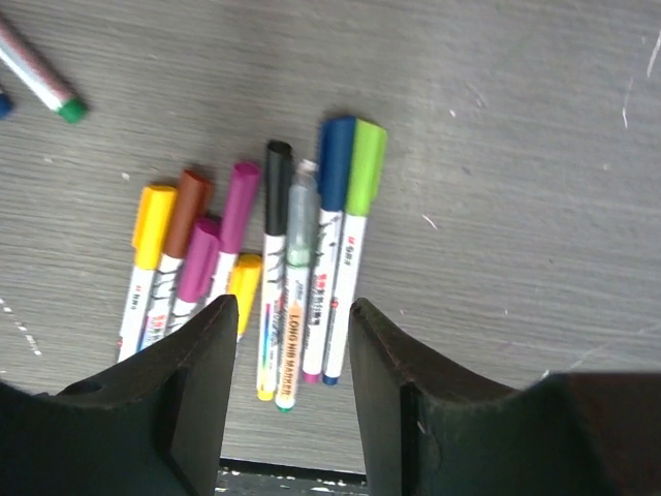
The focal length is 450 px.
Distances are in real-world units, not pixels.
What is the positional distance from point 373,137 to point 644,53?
12.0 centimetres

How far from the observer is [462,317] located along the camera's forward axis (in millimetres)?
244

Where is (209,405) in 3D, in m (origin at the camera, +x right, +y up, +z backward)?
(-0.028, -0.036, -0.100)

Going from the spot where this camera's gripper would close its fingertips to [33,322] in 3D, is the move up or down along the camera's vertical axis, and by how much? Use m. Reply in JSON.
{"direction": "down", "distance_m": 0.020}

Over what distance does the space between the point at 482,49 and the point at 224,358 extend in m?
0.161

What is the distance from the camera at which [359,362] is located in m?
0.118

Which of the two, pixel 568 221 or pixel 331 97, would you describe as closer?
pixel 331 97

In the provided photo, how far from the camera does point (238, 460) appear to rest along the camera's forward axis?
276 millimetres

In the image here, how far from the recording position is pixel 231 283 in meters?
0.213

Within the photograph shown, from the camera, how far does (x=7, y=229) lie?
7.95 inches

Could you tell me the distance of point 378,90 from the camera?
19.3 centimetres

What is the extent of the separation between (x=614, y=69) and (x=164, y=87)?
19.1 centimetres

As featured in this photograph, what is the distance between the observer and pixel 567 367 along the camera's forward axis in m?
0.264

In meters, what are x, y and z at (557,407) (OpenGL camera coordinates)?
(0.018, -0.012, -0.036)

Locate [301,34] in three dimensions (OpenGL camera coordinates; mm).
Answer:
(-12, 86, -181)

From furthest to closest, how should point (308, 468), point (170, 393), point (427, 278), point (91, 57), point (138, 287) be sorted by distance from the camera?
point (308, 468)
point (427, 278)
point (138, 287)
point (91, 57)
point (170, 393)

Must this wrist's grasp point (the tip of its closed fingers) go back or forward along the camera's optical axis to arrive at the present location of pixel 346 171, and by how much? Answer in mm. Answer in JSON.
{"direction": "forward", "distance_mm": 47}

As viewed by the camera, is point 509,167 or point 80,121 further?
point 509,167

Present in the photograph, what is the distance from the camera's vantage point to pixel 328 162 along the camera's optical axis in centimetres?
19.4

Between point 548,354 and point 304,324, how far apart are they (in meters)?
0.141

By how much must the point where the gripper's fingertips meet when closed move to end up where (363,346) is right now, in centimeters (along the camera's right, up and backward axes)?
(2.1, -0.5, 3.7)

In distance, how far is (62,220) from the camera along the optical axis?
0.666 feet

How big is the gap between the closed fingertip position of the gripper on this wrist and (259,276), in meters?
0.077

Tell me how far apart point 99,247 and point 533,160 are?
8.24 inches

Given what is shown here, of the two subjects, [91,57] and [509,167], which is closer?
[91,57]

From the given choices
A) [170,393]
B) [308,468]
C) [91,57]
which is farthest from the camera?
[308,468]

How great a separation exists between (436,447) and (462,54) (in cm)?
17.6
